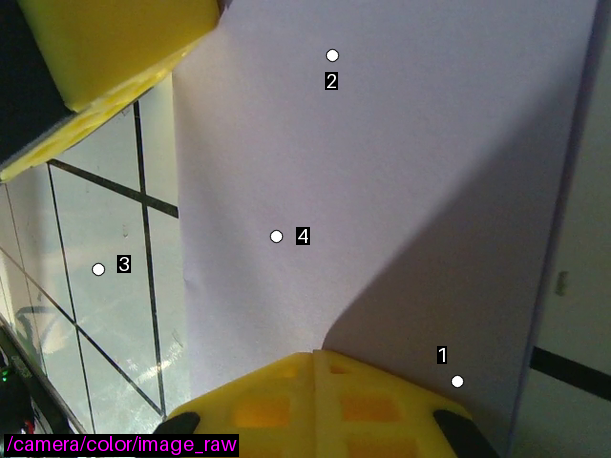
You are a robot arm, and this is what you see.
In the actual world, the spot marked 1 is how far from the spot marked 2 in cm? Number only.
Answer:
6.6
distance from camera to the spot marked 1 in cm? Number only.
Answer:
7.0
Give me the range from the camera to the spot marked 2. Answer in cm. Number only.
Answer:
7.2
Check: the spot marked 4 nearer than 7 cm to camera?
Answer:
no
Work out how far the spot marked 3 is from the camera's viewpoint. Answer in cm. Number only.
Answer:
18.0
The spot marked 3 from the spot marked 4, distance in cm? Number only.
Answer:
12.7
